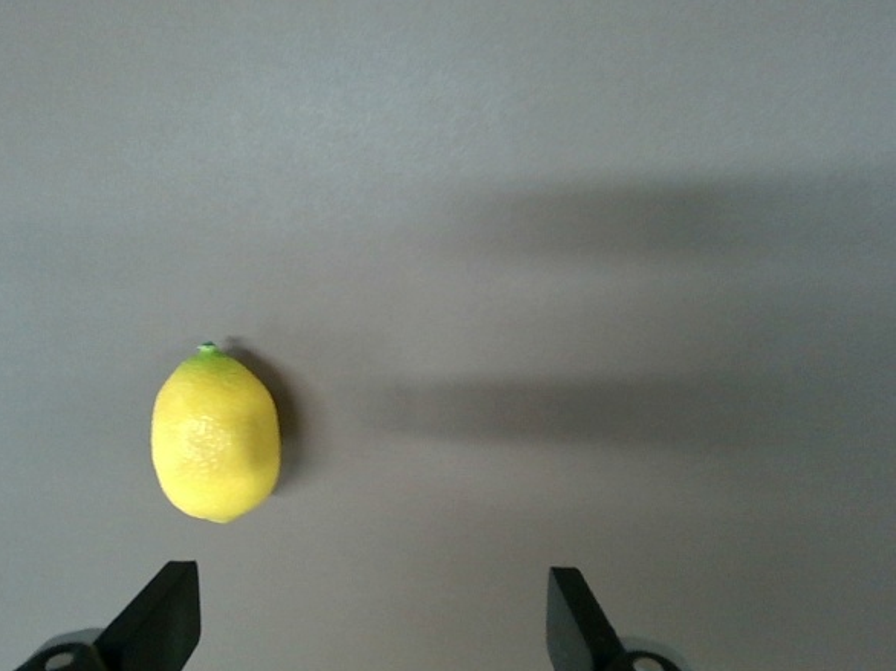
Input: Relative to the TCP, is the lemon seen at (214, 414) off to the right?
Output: no
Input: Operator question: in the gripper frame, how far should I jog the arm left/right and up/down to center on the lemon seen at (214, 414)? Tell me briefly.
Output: Go 8.3 centimetres left and 3.1 centimetres up.
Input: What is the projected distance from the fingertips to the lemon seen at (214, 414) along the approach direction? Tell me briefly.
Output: 12.0 centimetres forward.
